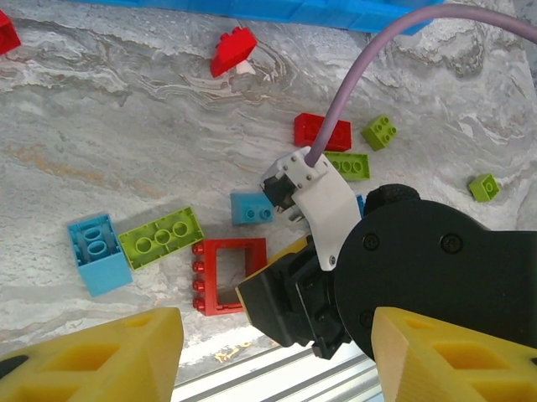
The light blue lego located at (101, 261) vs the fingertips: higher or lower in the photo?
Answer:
higher
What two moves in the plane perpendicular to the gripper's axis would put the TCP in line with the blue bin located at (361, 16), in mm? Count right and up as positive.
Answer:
(+95, +102)
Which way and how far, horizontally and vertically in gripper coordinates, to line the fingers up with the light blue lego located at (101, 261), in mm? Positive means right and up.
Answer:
(-127, -71)
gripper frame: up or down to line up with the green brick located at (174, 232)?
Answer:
down
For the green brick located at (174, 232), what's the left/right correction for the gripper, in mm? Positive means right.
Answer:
-86
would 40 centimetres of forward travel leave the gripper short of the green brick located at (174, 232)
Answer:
no
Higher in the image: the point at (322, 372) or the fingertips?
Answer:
the fingertips
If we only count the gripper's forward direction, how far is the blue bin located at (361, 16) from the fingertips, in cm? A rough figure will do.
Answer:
36
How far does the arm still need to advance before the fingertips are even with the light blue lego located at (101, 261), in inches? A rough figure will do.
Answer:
5
